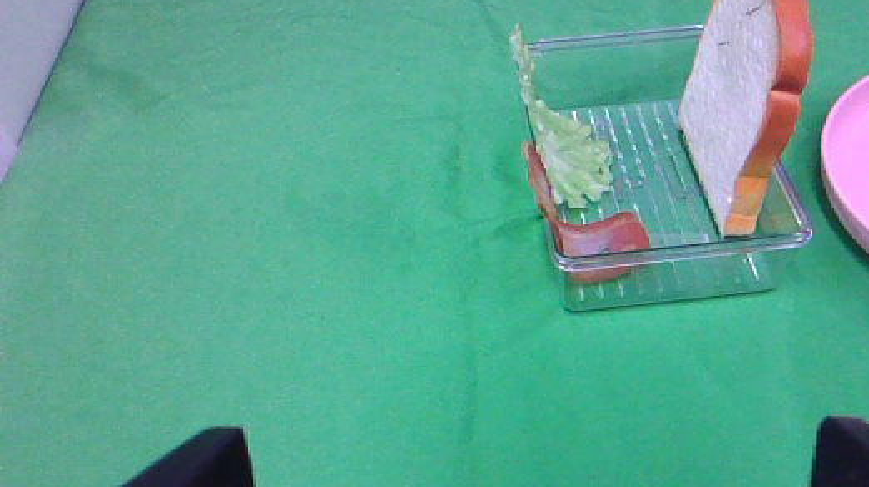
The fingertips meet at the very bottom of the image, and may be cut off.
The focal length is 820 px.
[INFO] the lettuce at (575, 158) lateral displacement from the gripper axis: right: 3.4 centimetres
[INFO] gripper advance to level with the lettuce at (575, 158): 39.7 centimetres
